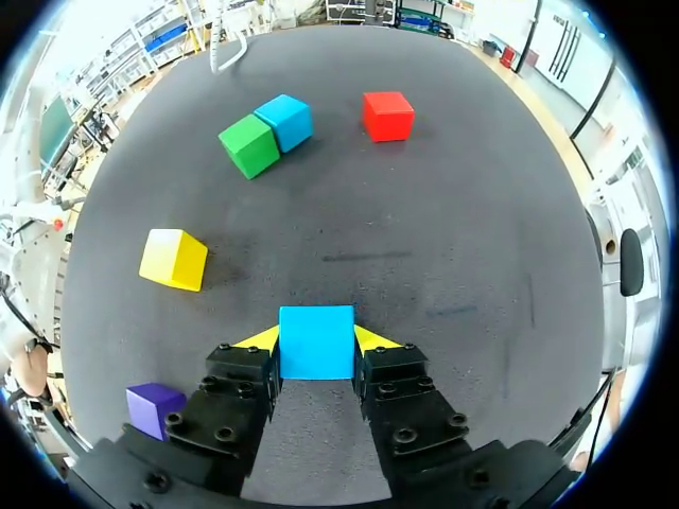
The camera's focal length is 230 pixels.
How far back from the lens is the spot at <155, 290>? Answer: 12.7 cm.
camera to the spot at <231, 378> distance pls Answer: 6.1 cm.
From where the camera stands, is the spot at <306, 171> or the spot at <316, 370> closer? Answer: The spot at <316, 370>.
